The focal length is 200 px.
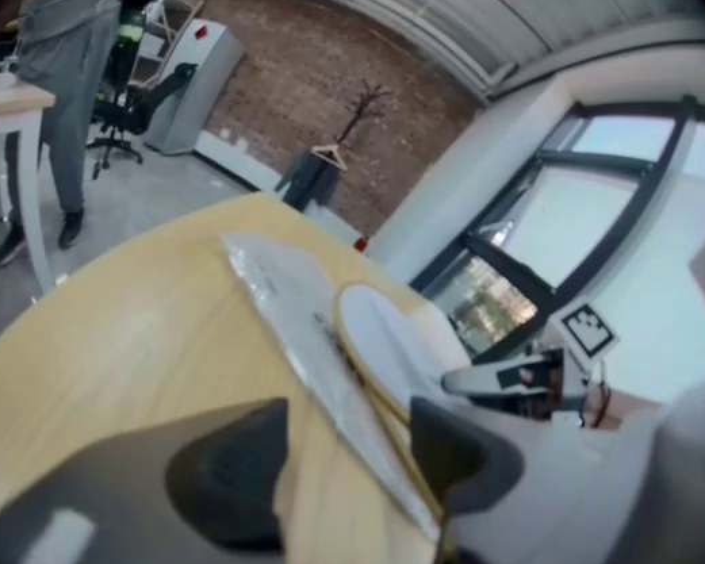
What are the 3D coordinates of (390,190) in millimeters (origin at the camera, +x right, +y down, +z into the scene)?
(450, -1104, 2325)

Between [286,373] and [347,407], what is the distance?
5.9cm

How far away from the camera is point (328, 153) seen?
1.910 meters

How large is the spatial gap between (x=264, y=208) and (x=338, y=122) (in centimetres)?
232.4

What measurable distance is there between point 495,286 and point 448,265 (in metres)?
0.428

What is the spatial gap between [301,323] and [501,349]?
824mm

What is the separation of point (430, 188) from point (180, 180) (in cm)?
237.7

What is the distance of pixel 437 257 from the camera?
1477mm

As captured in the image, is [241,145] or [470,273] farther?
[241,145]

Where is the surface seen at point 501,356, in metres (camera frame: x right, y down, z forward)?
(0.583, 0.281, 0.661)

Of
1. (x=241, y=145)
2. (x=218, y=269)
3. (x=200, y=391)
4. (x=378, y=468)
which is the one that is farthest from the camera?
(x=241, y=145)

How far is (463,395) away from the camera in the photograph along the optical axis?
0.174m

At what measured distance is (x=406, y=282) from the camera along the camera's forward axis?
158.1cm

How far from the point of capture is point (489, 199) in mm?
1262

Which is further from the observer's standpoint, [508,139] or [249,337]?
[508,139]

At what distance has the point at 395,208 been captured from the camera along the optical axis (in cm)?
242.5

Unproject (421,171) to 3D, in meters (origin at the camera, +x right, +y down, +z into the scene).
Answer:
(0.806, -1.315, 2.201)

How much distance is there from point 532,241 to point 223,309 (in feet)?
5.004

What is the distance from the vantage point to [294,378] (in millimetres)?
157

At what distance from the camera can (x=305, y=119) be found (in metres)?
1.987

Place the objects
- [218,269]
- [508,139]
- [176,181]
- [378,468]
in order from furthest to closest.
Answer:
[176,181], [508,139], [218,269], [378,468]

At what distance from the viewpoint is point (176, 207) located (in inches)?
49.62

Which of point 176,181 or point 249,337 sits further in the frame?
point 176,181
